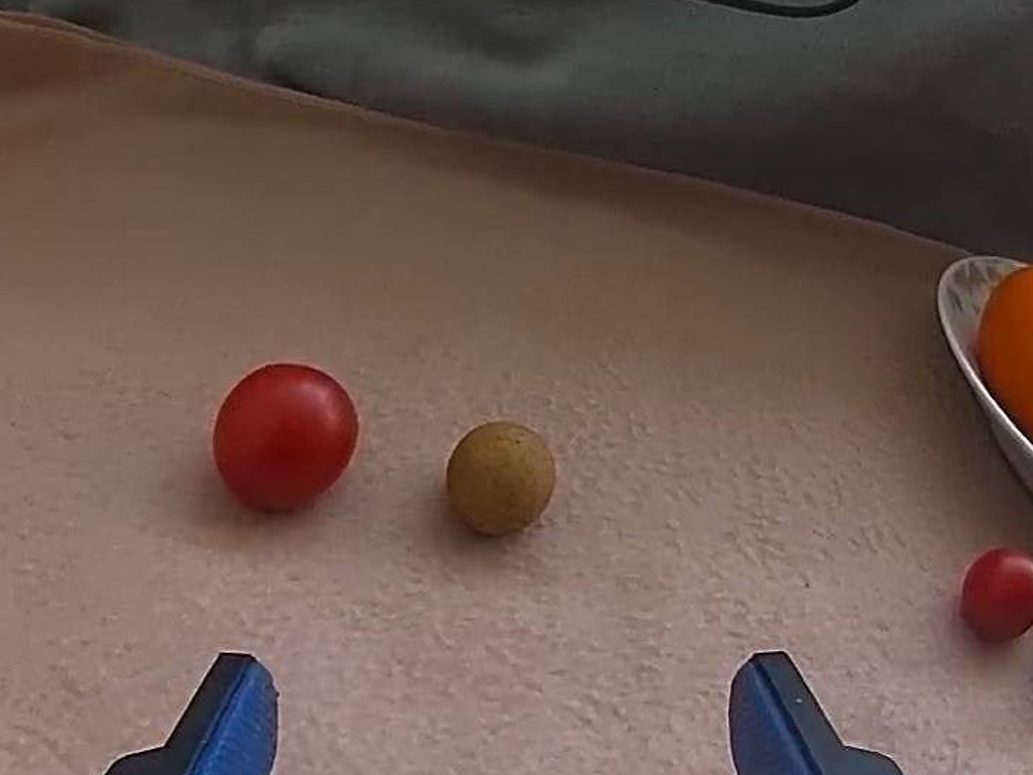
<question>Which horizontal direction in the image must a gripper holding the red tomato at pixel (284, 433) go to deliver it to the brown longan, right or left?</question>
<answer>Right.</answer>
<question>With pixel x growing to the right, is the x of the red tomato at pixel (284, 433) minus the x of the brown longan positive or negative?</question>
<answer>Negative.</answer>
